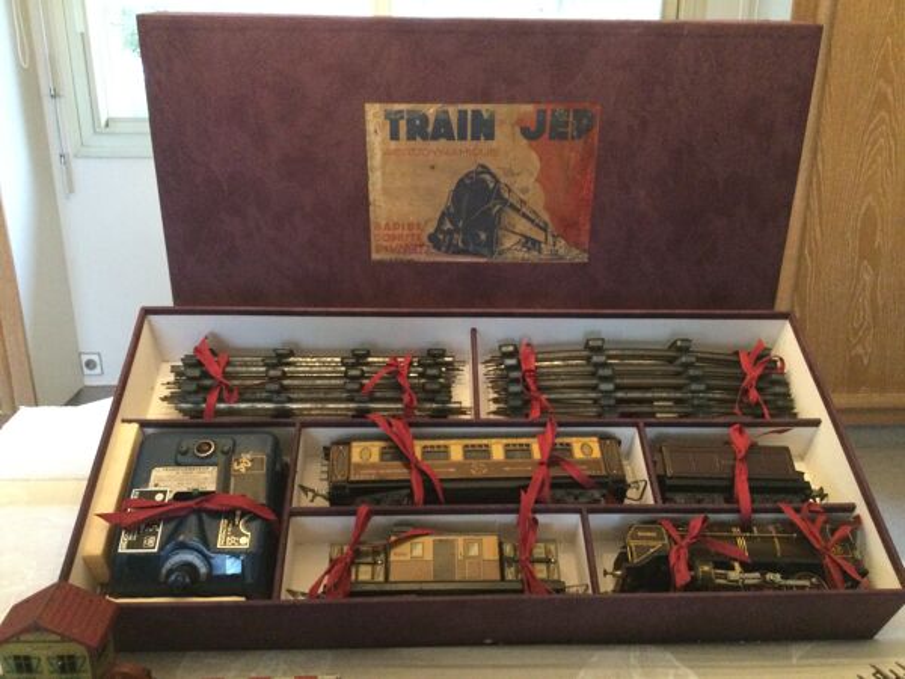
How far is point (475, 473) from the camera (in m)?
0.858
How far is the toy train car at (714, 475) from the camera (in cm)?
90.3
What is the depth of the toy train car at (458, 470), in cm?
88.9
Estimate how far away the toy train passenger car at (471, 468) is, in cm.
82.6
